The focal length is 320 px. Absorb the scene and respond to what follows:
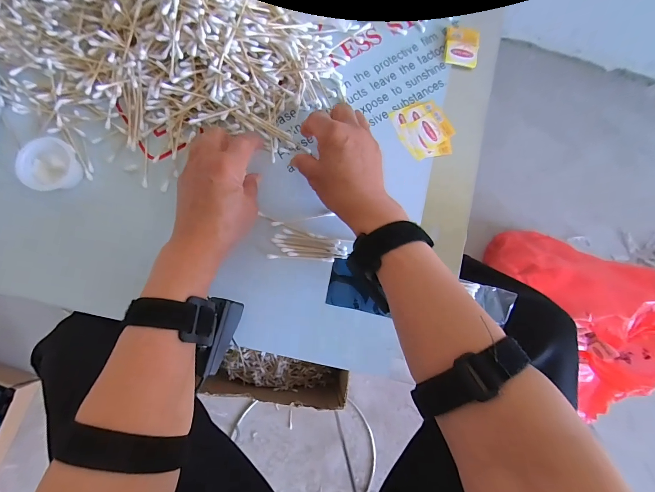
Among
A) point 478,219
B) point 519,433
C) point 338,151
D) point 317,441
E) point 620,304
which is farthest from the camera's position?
point 478,219

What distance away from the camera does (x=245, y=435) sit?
29.35 inches

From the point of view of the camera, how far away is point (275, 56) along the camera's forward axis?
34.7 centimetres

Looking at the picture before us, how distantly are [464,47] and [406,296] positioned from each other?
0.340 metres

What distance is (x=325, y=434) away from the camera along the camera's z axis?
2.533 ft

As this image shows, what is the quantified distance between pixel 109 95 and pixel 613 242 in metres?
1.198

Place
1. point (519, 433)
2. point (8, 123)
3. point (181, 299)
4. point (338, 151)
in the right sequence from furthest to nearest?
point (8, 123), point (338, 151), point (181, 299), point (519, 433)

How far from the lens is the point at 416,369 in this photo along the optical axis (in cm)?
24.7

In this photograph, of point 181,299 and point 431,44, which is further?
point 431,44

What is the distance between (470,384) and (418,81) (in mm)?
351

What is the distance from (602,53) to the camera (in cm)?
89.8

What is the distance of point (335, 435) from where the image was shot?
0.769m

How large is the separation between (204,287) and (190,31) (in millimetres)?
252

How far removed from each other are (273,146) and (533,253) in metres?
0.658

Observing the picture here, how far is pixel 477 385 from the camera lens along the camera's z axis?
19.7 centimetres

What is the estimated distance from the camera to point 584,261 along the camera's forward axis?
0.684m

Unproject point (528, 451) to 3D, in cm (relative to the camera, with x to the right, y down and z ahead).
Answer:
(11.1, 11.3, 17.6)

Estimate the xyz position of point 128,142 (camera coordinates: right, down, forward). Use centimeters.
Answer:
(-21.7, -11.3, 34.8)

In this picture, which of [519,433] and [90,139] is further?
[90,139]

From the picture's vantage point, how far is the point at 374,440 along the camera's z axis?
77.8 centimetres

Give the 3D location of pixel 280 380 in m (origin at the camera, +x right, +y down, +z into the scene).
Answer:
(-0.102, 0.293, 0.697)

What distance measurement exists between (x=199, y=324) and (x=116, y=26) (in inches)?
13.31

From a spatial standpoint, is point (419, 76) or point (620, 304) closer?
point (419, 76)
